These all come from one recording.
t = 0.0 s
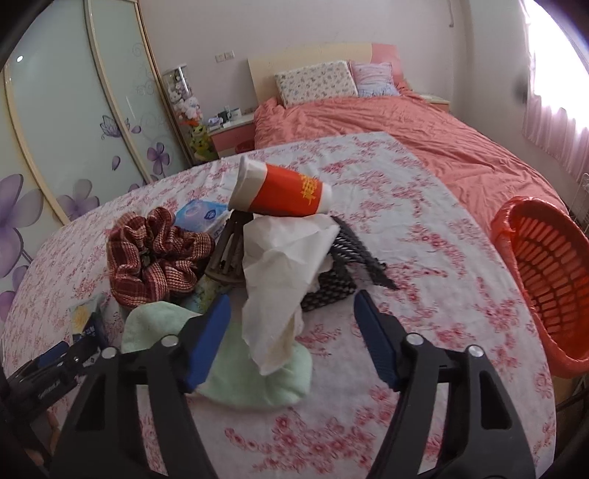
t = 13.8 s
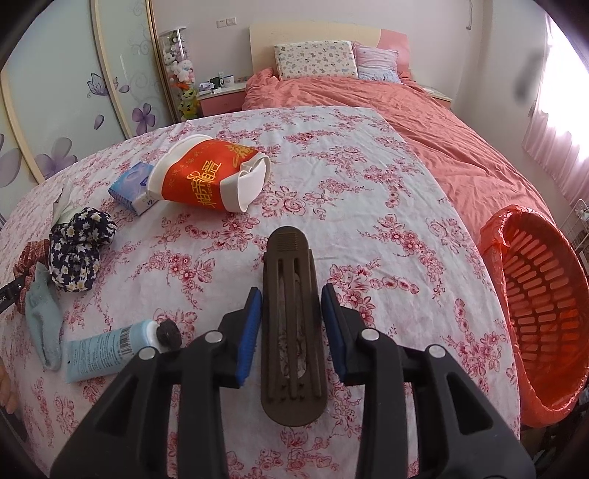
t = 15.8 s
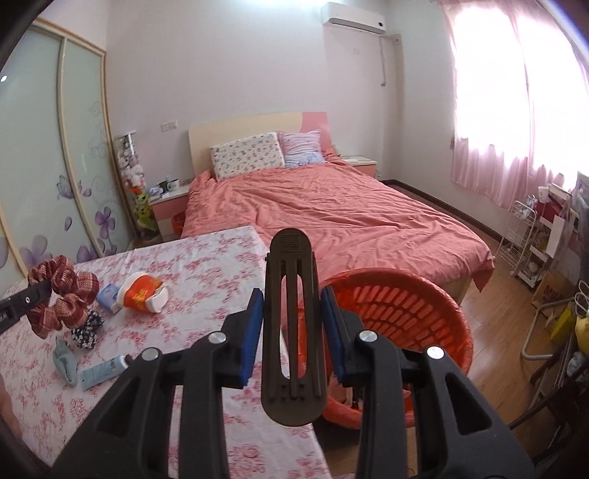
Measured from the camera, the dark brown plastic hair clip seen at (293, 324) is 10.7cm away.
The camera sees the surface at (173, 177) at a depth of 213.3cm.
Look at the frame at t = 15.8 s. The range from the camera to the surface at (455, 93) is 156.9cm.
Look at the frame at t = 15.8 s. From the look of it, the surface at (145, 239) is 213.0cm from the camera.
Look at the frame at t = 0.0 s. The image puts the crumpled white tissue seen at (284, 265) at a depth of 13.6cm.
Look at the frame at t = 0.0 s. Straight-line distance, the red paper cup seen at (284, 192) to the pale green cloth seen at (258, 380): 13.8cm.
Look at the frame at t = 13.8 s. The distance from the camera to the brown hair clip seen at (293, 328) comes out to 10.2cm.
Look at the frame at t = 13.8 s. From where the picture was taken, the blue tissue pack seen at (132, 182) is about 18.4cm away.
